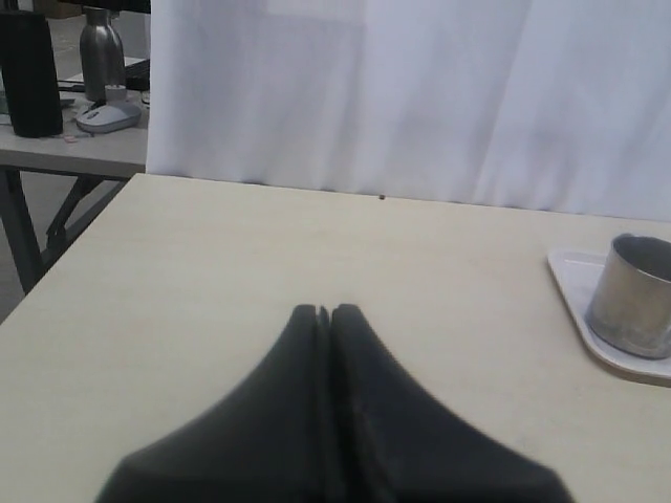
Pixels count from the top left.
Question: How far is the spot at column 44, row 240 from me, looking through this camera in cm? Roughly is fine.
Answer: 96 cm

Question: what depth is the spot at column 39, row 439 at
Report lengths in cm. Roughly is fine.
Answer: 32 cm

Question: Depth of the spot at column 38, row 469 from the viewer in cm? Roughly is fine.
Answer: 30 cm

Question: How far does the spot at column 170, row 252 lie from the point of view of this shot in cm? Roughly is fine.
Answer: 52 cm

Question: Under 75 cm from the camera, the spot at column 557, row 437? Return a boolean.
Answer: true

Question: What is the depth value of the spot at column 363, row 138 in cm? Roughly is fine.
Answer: 64 cm

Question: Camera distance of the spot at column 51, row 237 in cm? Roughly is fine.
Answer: 95 cm

